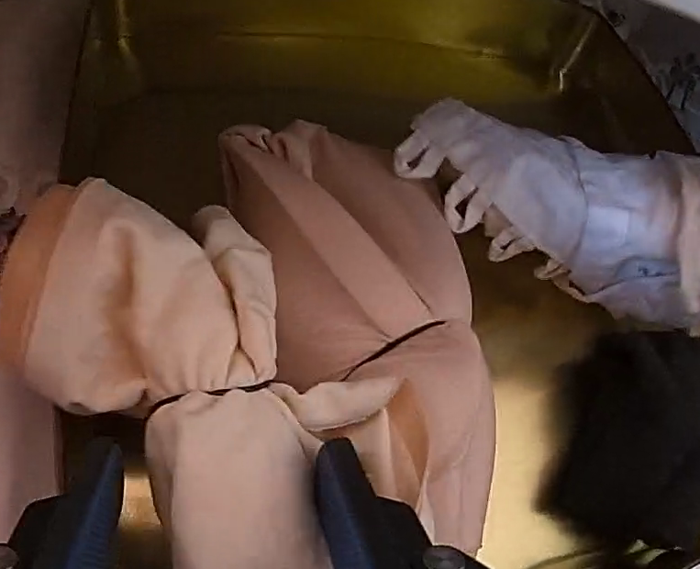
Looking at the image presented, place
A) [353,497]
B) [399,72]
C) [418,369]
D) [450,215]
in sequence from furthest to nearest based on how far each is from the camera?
[399,72]
[450,215]
[418,369]
[353,497]

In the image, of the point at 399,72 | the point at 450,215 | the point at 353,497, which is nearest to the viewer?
the point at 353,497

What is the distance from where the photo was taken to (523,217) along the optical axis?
0.632 ft

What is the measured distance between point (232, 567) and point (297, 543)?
1.4 centimetres

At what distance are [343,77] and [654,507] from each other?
240mm

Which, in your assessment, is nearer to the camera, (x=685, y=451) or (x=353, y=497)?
(x=353, y=497)

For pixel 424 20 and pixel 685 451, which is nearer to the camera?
pixel 685 451

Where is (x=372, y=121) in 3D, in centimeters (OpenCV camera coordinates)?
(1.3, -7.8, 26.7)

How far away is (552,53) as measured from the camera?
0.325 m

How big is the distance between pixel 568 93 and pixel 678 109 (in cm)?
11.4

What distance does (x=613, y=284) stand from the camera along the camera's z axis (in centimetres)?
20.3

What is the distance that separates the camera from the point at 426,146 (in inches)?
7.57

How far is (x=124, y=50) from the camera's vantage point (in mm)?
246

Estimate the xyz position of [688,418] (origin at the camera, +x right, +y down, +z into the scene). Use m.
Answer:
(0.128, 0.047, 0.178)

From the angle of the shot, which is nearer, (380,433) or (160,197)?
(380,433)

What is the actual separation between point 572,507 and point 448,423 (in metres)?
0.102

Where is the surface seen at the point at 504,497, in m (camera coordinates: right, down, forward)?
(0.061, 0.078, 0.197)

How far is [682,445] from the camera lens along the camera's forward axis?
0.574 ft

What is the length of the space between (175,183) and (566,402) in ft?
0.612

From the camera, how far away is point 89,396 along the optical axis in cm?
11.3

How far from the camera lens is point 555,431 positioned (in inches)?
8.45

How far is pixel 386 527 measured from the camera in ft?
0.295

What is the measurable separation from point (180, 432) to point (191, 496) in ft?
0.042
